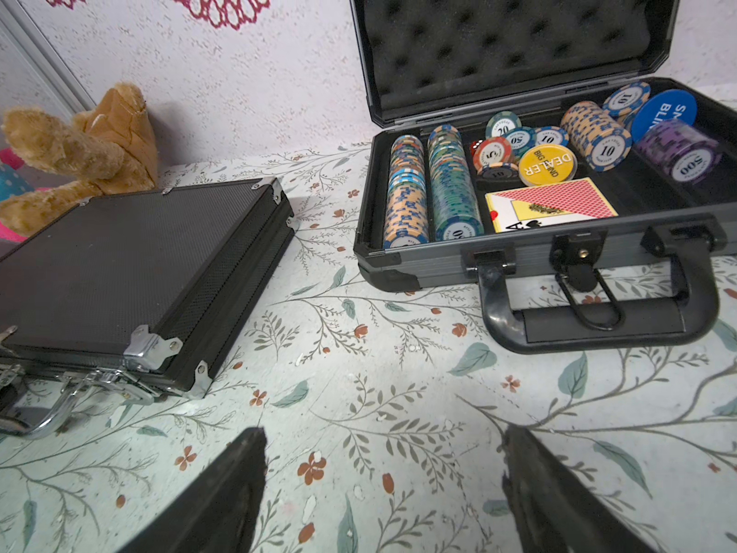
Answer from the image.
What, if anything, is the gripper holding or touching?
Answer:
Nothing; the gripper is empty.
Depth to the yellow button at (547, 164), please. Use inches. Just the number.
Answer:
11.3
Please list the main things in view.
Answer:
An open black case, a closed black case, poker chips, playing cards, a yellow dealer disc, a blue disc, a plush toy and a floral-patterned surface.
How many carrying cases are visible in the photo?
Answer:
Two.
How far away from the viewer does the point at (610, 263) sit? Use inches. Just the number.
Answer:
8.5
